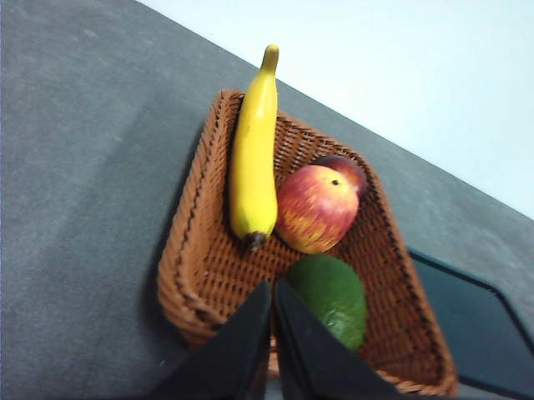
Input: If a robot cleared objects in order of distance from the camera, nearest first, would the darker fruit at x=346, y=167 be cleared before the avocado?
Output: no
Input: If a pointer moved straight across the picture from right to left, would it pass the banana before the darker fruit at x=346, y=167?
Output: no
Input: To put the darker fruit at x=346, y=167 on the opposite side of the banana in the camera's view, should it be moved right or left?
Output: left
